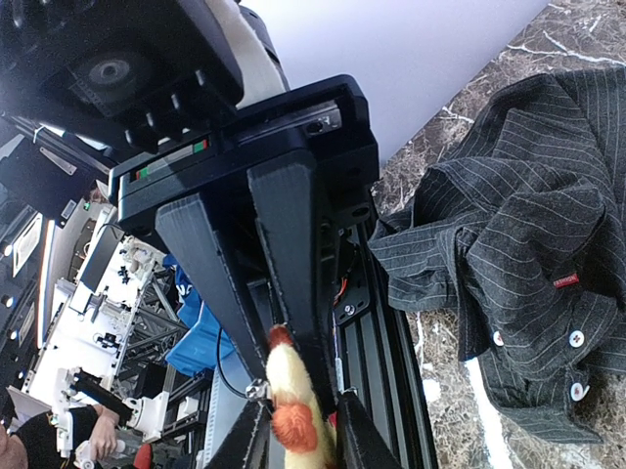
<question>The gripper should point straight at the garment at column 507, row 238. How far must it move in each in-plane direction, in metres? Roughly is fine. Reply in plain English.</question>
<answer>Go 0.12 metres to the right and 0.01 metres up.</answer>
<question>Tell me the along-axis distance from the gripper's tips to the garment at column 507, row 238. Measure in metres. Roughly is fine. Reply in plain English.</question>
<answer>0.09 metres from the fingertips.</answer>
